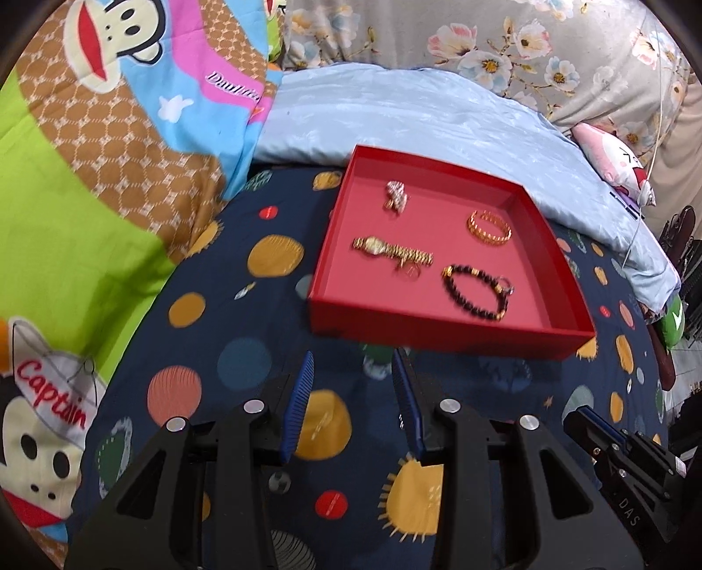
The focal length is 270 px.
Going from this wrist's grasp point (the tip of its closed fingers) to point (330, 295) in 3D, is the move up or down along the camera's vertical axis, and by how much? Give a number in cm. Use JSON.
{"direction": "up", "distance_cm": 2.6}

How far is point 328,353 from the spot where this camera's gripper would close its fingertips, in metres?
0.061

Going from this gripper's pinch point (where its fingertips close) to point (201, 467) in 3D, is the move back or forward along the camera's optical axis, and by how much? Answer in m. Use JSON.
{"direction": "back", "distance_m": 0.072}

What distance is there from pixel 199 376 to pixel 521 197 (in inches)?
16.42

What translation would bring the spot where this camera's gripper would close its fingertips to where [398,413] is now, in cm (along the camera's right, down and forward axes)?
(3.2, 5.2, 3.5)

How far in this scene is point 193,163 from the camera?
0.266m

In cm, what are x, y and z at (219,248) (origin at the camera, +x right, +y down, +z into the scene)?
(-13.2, -3.6, 24.5)

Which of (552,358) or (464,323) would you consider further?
(552,358)

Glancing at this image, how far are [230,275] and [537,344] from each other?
26.6 cm

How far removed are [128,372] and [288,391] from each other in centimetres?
17.5

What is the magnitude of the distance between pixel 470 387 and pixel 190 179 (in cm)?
34.6

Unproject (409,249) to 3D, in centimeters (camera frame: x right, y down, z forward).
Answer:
(5.7, -3.4, 25.7)

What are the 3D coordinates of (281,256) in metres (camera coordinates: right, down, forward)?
(-0.064, -0.027, 0.244)

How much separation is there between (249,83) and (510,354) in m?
0.561

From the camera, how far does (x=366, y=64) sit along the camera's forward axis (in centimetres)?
76.4

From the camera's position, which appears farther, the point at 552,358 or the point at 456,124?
the point at 456,124

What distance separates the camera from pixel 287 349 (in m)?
0.187

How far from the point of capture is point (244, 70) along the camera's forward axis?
1.212 feet

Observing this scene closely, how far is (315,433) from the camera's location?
153 millimetres

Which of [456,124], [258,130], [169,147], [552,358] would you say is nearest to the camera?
[552,358]

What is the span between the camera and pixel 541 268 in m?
0.254

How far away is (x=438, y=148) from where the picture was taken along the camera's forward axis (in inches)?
14.34

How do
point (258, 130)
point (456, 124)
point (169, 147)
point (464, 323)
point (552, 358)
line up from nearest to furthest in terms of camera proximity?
point (464, 323) < point (552, 358) < point (169, 147) < point (258, 130) < point (456, 124)

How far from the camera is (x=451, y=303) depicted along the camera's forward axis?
0.743 ft

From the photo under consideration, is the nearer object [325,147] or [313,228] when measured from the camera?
[313,228]

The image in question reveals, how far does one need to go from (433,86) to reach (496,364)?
3.146ft

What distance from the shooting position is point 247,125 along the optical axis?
328mm
